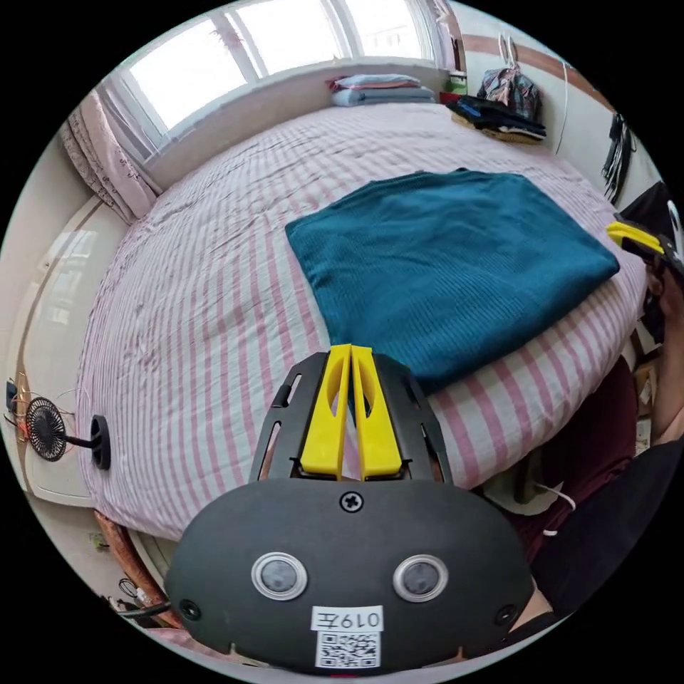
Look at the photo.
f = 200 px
From the lens, the spot at <338, 227> is about 0.297 m away.
The z-distance from the camera to the spot at <405, 355> is 0.199 m.
The distance between the lens and the spot at <503, 293> is 0.190 m.
For the spot at <340, 175> versus the spot at <443, 276>, closer to the camera is the spot at <443, 276>.
